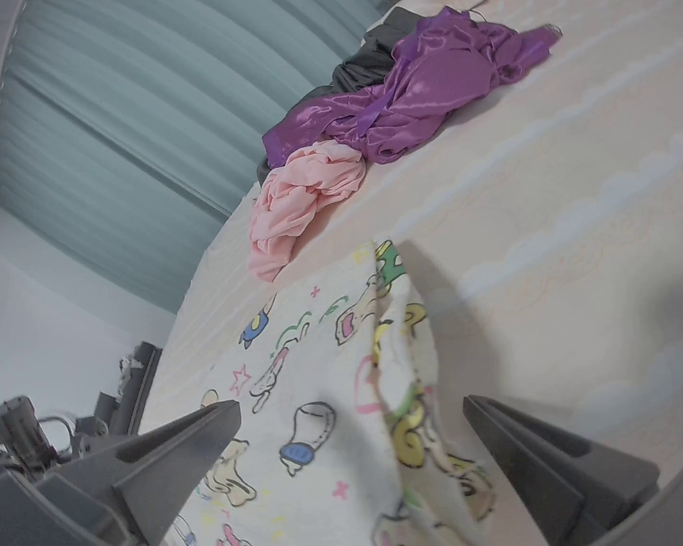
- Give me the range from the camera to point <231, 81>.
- 1077 mm
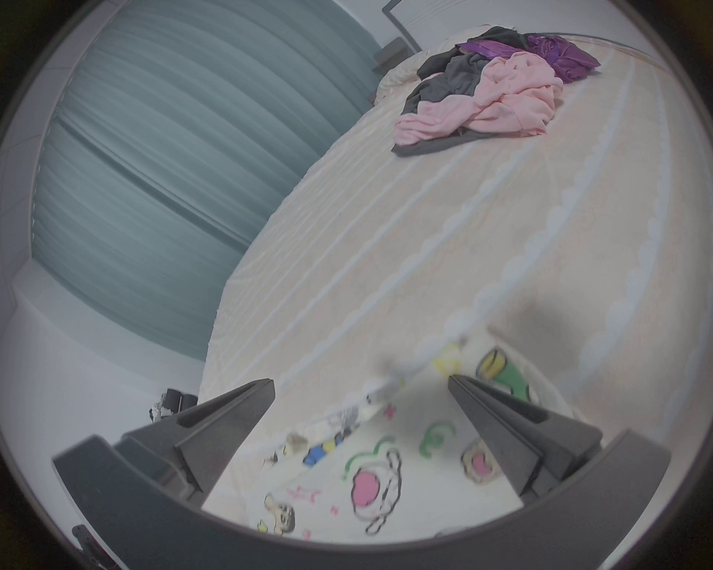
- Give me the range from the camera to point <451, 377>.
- 89 mm
